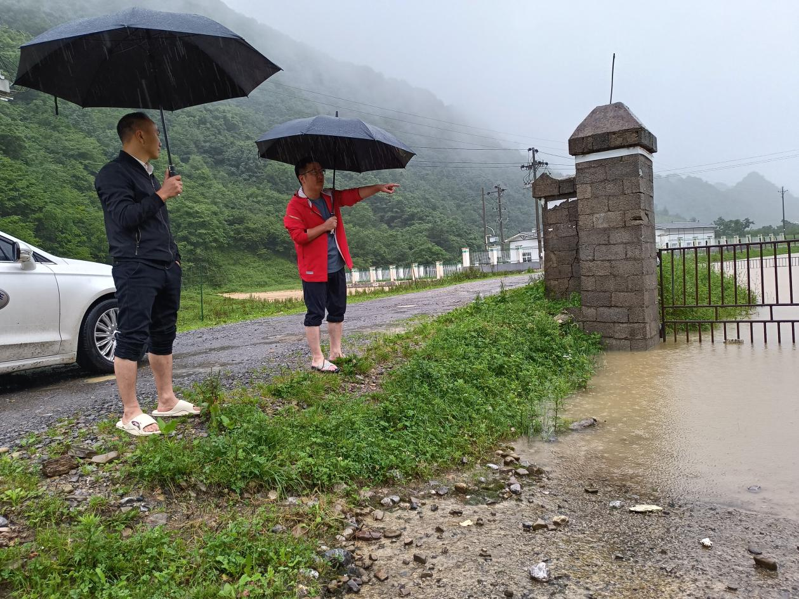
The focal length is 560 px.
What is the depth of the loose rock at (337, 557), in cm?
266.6
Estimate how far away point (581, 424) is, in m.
4.707
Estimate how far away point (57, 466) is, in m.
3.248
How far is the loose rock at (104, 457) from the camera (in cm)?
334.8
